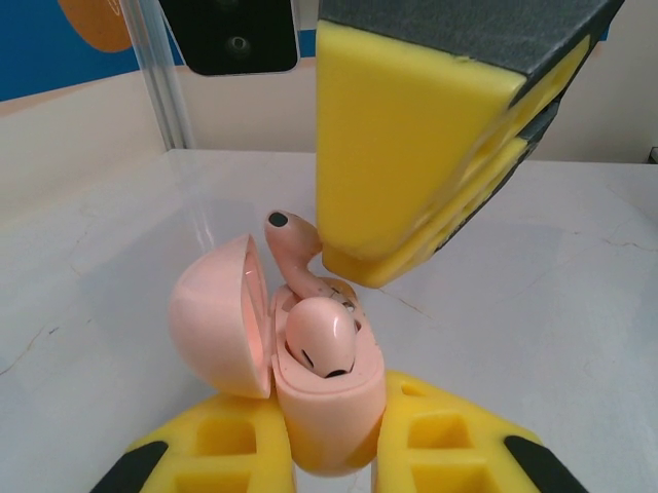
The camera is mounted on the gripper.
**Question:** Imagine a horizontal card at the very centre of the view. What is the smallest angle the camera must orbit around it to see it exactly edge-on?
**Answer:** 31 deg

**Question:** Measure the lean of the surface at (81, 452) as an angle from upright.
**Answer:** 90 deg

